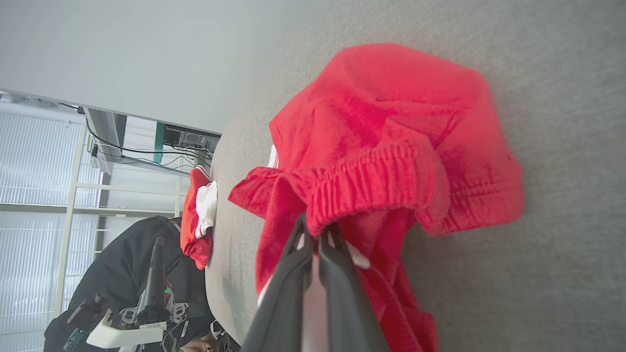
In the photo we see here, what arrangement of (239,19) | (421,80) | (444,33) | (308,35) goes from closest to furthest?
(421,80) < (444,33) < (308,35) < (239,19)

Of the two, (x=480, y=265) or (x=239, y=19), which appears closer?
(x=480, y=265)

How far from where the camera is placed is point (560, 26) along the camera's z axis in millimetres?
101

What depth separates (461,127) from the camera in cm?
11.4

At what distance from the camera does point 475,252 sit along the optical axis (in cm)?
11.7

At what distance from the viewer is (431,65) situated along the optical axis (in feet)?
0.420

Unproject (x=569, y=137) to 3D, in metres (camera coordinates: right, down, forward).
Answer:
(0.104, -0.017, 0.094)

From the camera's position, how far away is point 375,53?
0.480 feet

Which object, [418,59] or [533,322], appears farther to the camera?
[418,59]

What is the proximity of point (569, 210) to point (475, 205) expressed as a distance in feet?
0.107

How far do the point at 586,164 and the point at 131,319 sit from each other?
0.486m

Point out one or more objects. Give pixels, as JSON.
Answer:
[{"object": "ribbed waistband", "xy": [361, 181]}]

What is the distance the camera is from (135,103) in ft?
2.929

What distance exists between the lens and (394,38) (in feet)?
0.597

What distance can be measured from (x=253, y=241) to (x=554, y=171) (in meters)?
0.321

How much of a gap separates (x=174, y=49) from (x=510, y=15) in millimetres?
805

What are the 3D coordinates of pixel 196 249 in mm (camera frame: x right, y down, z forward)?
(-256, 159, 539)

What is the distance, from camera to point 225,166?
20.90 inches
